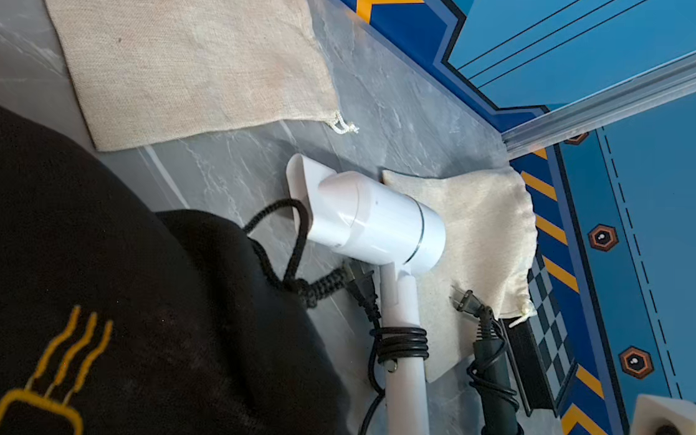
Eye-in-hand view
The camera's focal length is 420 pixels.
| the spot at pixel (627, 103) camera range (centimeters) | 76.2 |
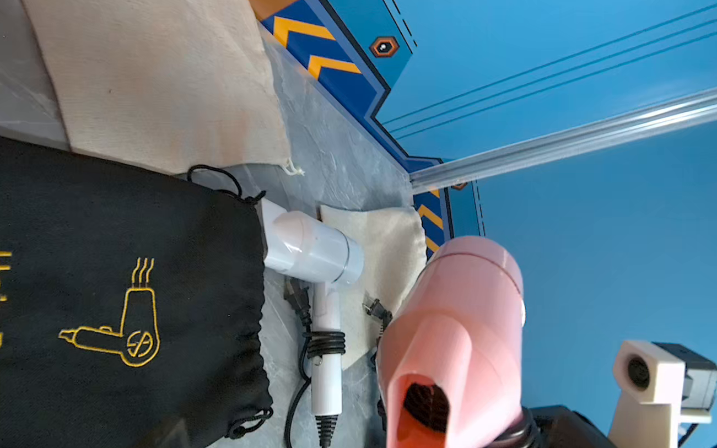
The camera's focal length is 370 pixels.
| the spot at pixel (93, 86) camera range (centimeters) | 27.7 |
